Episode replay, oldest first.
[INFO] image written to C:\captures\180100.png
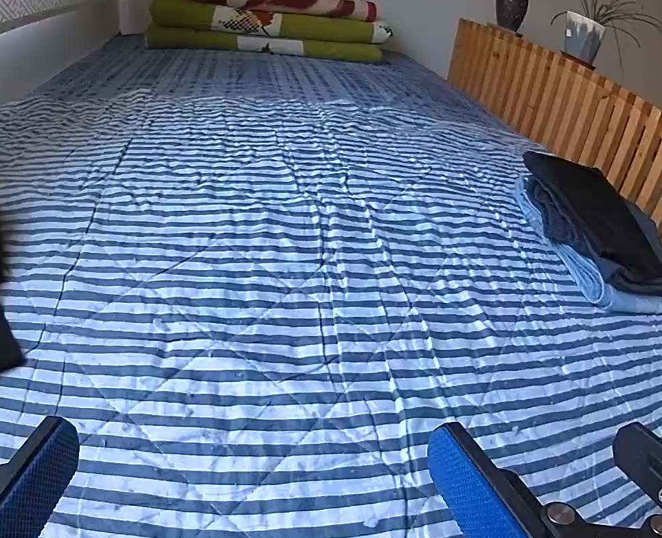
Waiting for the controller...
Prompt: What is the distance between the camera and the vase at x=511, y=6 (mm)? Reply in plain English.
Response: It's roughly 1223 mm from the lens.

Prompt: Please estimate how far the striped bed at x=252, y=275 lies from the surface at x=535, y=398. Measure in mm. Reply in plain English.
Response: Best guess: 307 mm.

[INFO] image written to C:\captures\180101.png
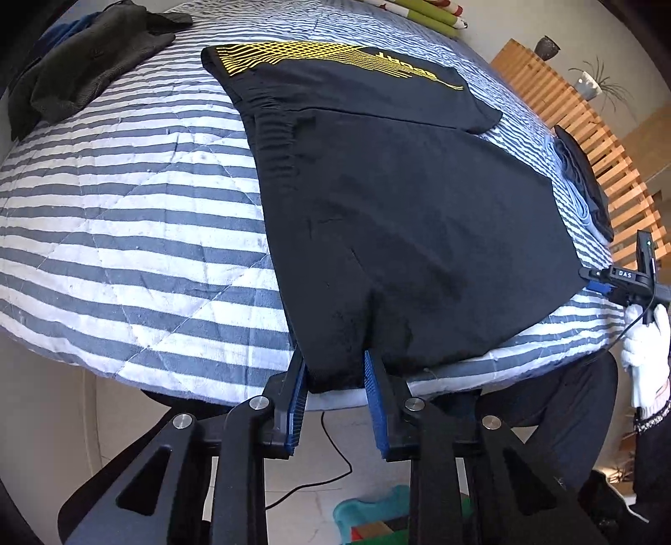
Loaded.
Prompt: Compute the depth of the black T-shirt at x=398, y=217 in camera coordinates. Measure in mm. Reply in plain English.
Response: Approximately 175 mm.

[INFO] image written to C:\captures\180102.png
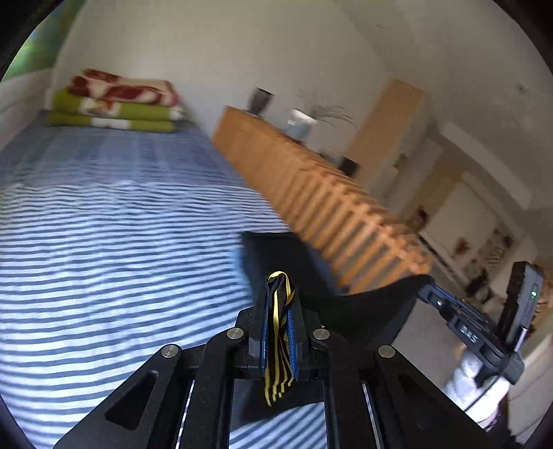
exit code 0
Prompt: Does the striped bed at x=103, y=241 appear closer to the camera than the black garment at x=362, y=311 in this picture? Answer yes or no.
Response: No.

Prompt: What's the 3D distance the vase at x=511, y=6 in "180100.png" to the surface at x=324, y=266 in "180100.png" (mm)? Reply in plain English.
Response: Somewhere around 1405 mm.

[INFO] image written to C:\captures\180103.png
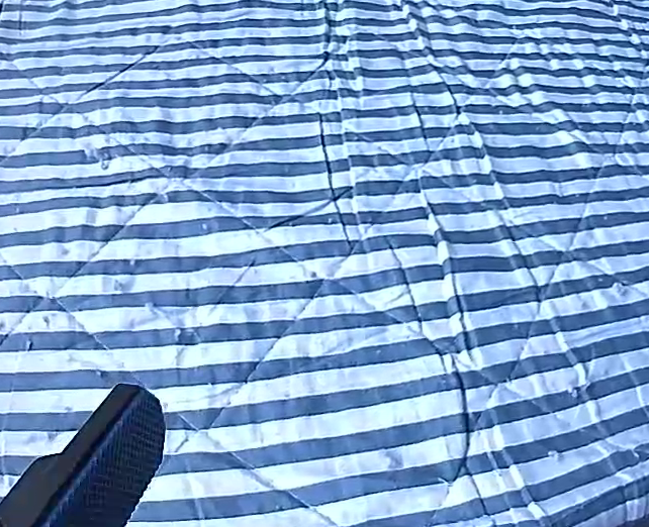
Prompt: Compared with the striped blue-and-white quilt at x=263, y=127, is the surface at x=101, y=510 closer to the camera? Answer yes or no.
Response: Yes.

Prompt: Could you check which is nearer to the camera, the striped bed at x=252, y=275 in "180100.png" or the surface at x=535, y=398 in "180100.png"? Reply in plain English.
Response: the surface at x=535, y=398 in "180100.png"

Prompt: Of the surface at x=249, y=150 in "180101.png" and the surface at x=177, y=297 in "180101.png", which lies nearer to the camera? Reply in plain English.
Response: Pretty sure it's the surface at x=177, y=297 in "180101.png".

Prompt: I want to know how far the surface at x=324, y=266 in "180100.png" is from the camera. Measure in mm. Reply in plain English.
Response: 450 mm.

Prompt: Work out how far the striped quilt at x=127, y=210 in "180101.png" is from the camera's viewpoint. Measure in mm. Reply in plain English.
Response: The camera is 121 mm from the striped quilt at x=127, y=210 in "180101.png".

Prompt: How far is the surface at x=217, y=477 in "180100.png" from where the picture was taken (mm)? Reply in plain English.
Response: It's roughly 254 mm from the lens.

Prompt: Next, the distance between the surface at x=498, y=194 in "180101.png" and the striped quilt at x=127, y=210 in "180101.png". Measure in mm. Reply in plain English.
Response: I'd say 344 mm.

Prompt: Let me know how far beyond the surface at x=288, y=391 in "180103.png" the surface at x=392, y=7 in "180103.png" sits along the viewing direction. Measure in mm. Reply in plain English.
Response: Approximately 193 mm.

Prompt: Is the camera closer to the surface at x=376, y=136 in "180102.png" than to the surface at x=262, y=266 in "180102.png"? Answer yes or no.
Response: No.

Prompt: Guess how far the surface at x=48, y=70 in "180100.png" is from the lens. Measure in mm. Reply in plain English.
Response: Estimated at 945 mm.

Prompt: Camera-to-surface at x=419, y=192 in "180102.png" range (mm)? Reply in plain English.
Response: Somewhere near 3795 mm.

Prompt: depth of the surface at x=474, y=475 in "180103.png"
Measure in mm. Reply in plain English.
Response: Close to 270 mm.

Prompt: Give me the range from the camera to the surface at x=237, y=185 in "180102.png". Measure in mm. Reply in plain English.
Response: The surface at x=237, y=185 in "180102.png" sits about 955 mm away.

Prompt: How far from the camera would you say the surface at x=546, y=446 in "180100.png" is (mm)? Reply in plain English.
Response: 319 mm, roughly.

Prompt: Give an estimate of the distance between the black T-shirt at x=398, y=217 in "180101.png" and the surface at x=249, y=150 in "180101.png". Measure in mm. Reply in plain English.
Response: Looks like 118 mm.

